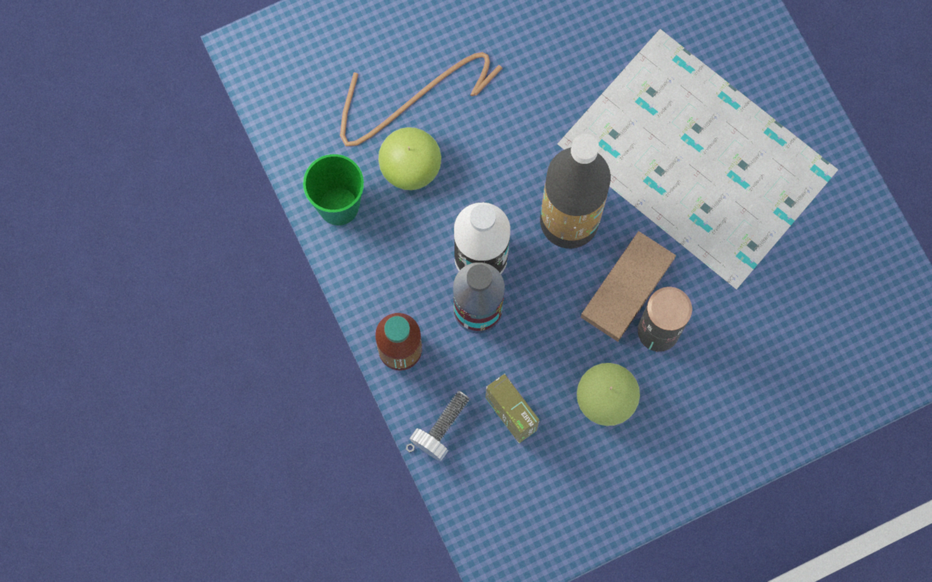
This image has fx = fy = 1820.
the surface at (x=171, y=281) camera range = 3.26 meters
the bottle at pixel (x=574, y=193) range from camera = 2.12 meters
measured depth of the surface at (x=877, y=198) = 2.34 meters
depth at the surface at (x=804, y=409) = 2.27 meters
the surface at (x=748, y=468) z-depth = 2.26 meters
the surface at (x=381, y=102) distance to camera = 2.37 meters
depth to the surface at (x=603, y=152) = 2.35 meters
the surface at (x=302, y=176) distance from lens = 2.34 meters
